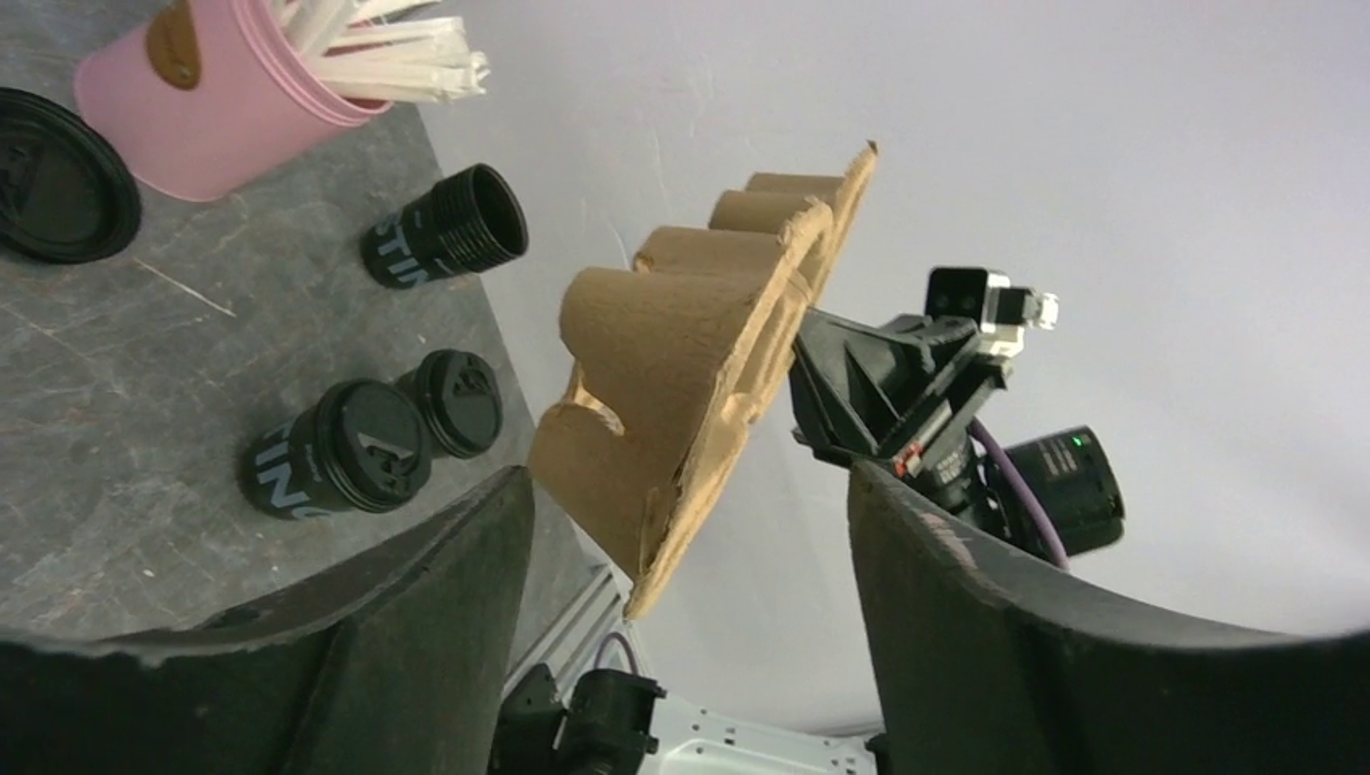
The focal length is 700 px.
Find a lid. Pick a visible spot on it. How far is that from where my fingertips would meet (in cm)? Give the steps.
Where the fingertips would meet: pixel (687, 477), depth ≈ 14.9 cm
Lid: pixel (68, 189), depth ≈ 39.5 cm
Ahead = object depth - fingertip depth = 39.5 - 14.9 = 24.6 cm
Right of the fingertips ≈ -35.7 cm
Down from the fingertips ≈ -13.3 cm
Straight-line distance = √(ahead² + right² + down²) = √(24.6² + (-35.7)² + (-13.3)²) = 45.3 cm
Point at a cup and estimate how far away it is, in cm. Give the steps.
Location: (344, 460)
Opposite edges: (332, 388), (340, 512)
Size in the image = √((340 - 332)² + (512 - 388)²) = 124 px
Real size ≈ 7.8 cm
Distance = focal length × real size / size in the image = 700 × 7.8 / 124 = 44.0 cm
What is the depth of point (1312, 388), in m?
0.666
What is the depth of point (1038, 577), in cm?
8.7
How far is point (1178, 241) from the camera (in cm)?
67.7
